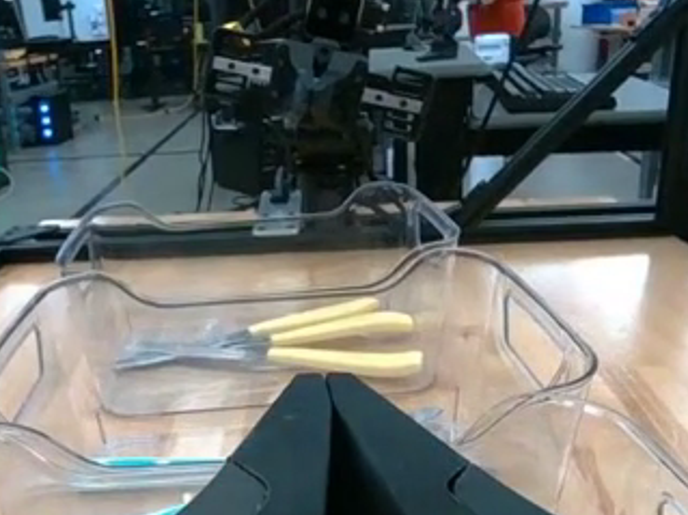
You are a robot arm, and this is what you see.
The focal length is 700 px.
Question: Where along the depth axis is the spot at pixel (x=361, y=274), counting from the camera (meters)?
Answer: roughly 0.679 m

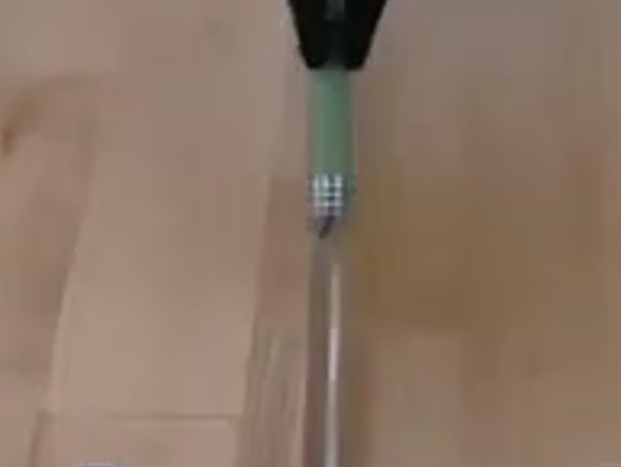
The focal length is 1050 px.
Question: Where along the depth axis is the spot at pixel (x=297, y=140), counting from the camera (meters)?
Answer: roughly 0.259 m

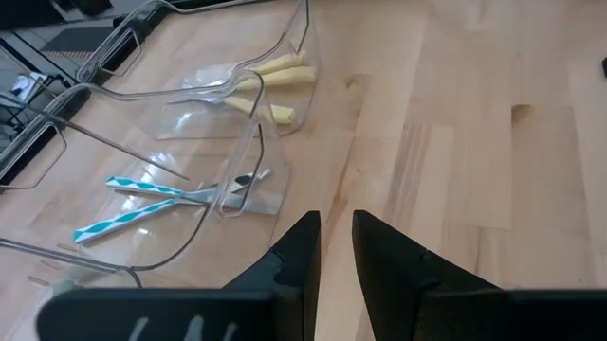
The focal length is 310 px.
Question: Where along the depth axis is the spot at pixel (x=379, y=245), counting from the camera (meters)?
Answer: roughly 0.077 m

